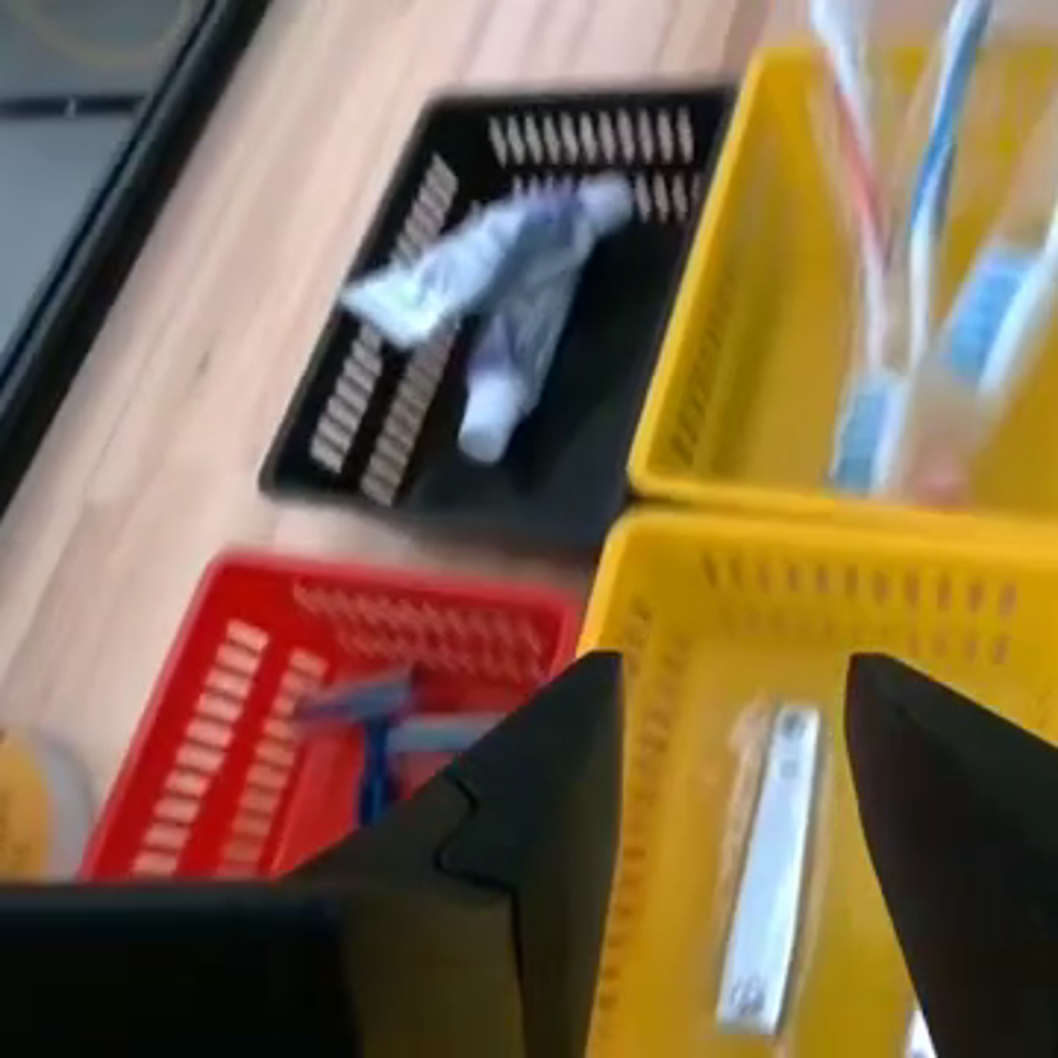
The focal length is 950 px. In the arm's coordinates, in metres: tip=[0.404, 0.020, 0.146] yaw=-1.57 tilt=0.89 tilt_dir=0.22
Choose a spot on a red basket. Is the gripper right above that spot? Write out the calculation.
Red basket: pixel (339, 721)
Where the gripper would land: (851, 901)
Gap right in the image ~ -0.142 m
Gap up in the image ~ 0.053 m
Image right, in the arm's axes = (cos(yaw), sin(yaw)) = (cos(-1.57), sin(-1.57)) = (0.001, -1.000)
Image up, in the arm's axes = (-sin(yaw), cos(yaw)) = (1.000, 0.001)
Move = gap right * image right + gap up * image up = -0.142 * (0.001, -1.000) + 0.053 * (1.000, 0.001) = (0.053, 0.142) m
New position = tip + move = (0.404, 0.020) + (0.053, 0.142) = (0.457, 0.162) m
Length of the move = sqrt(0.053**2 + 0.142**2) = 0.152 m
Lined up (within 0.02 m)? 0.152 >= 0.02, so no
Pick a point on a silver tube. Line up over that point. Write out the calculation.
Silver tube: pixel (765, 856)
Where the gripper would land: (851, 901)
Gap right in the image ~ -0.019 m
Gap up in the image ~ 0.010 m
Image right, in the arm's axes = (cos(yaw), sin(yaw)) = (cos(-1.57), sin(-1.57)) = (0.001, -1.000)
Image up, in the arm's axes = (-sin(yaw), cos(yaw)) = (1.000, 0.001)
Move = gap right * image right + gap up * image up = -0.019 * (0.001, -1.000) + 0.010 * (1.000, 0.001) = (0.010, 0.019) m
New position = tip + move = (0.404, 0.020) + (0.010, 0.019) = (0.414, 0.039) m
Length of the move = sqrt(0.010**2 + 0.019**2) = 0.021 m
Already lined up (within 0.02 m)? 0.021 >= 0.02, so no
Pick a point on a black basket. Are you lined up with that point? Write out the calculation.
Black basket: pixel (486, 295)
Where the gripper would land: (851, 901)
Gap right in the image ~ -0.089 m
Gap up in the image ~ 0.171 m
Image right, in the arm's axes = (cos(yaw), sin(yaw)) = (cos(-1.57), sin(-1.57)) = (0.001, -1.000)
Image up, in the arm's axes = (-sin(yaw), cos(yaw)) = (1.000, 0.001)
Move = gap right * image right + gap up * image up = -0.089 * (0.001, -1.000) + 0.171 * (1.000, 0.001) = (0.171, 0.089) m
New position = tip + move = (0.404, 0.020) + (0.171, 0.089) = (0.575, 0.109) m
Length of the move = sqrt(0.171**2 + 0.089**2) = 0.193 m
Lined up (within 0.02 m)? 0.193 >= 0.02, so no
